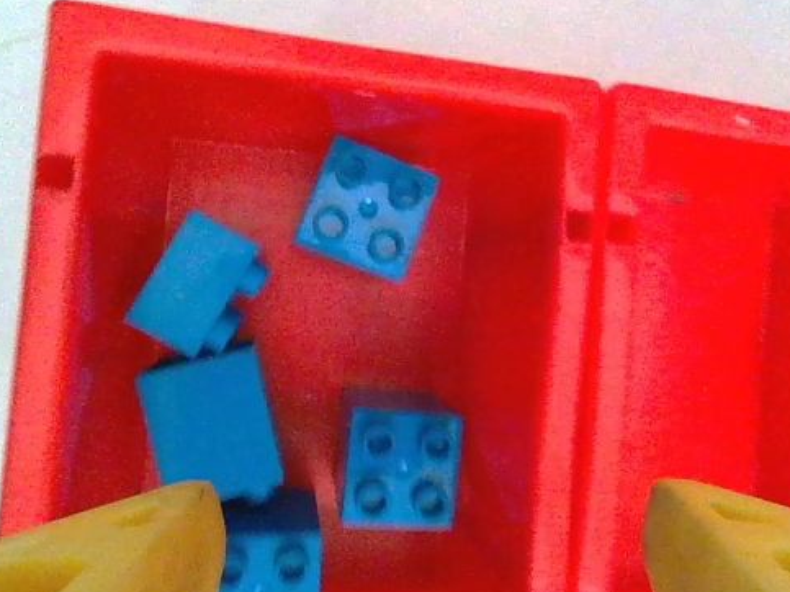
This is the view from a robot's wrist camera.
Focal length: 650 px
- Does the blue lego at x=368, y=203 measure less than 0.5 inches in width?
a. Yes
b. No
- b
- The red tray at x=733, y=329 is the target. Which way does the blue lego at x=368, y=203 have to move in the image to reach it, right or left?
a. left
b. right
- b
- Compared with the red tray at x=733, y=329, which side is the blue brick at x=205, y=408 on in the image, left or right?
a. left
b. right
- a
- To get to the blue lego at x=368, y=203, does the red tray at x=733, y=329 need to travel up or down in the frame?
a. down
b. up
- b
